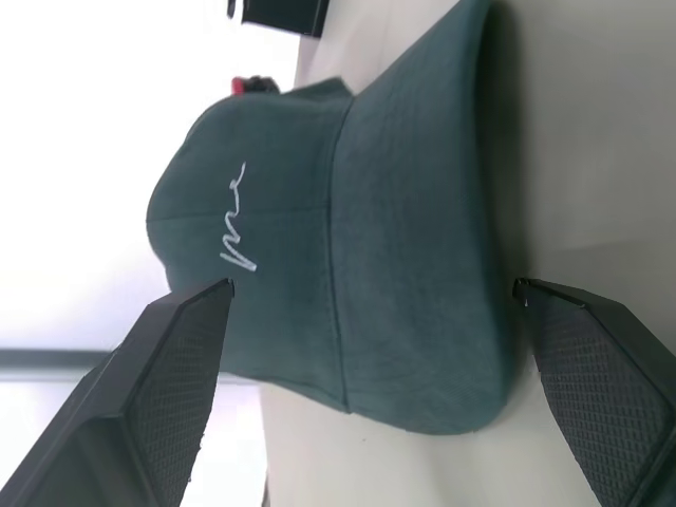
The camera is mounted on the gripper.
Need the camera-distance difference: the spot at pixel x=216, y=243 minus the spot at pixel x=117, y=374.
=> Around 5.0in.
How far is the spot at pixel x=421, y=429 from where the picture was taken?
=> Around 5.4in.
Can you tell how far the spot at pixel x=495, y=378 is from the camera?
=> Around 3.9in.
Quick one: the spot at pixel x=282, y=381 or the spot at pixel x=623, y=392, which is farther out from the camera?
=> The spot at pixel x=282, y=381.
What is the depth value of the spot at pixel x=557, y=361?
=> Around 3.3in.
